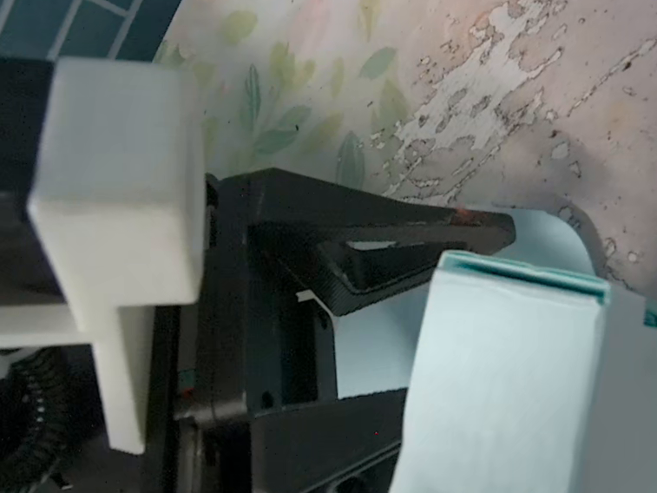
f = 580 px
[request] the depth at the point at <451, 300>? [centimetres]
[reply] About 12.1 cm from the camera.
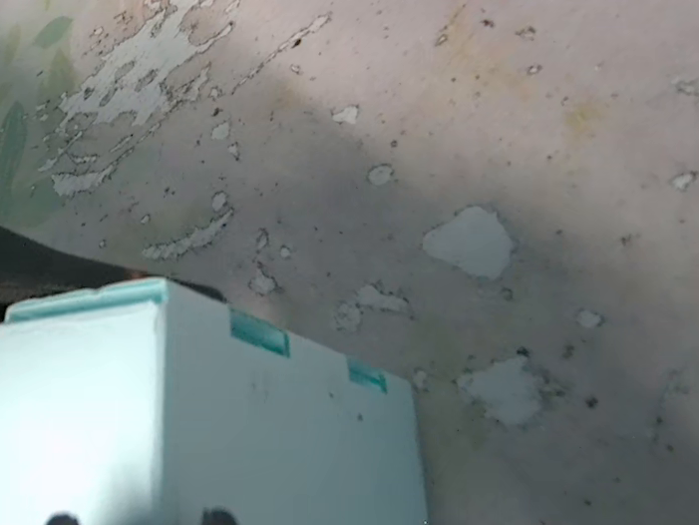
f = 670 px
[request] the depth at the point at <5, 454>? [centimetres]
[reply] About 10.5 cm from the camera.
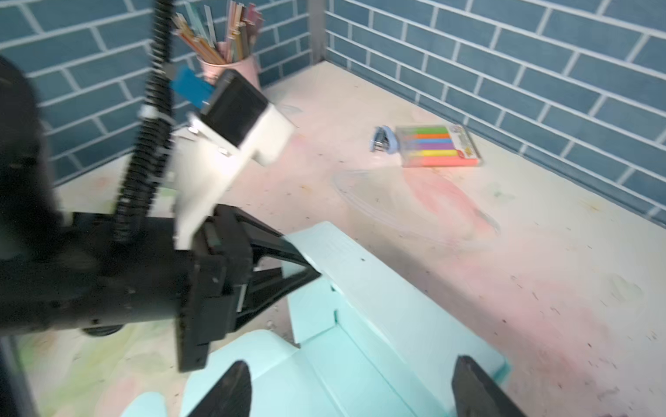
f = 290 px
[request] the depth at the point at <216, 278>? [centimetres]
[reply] About 15.2 cm from the camera.
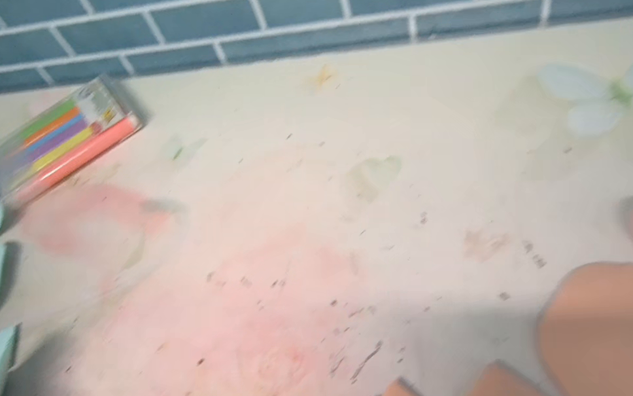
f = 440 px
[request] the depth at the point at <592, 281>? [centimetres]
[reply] About 24.5 cm from the camera.
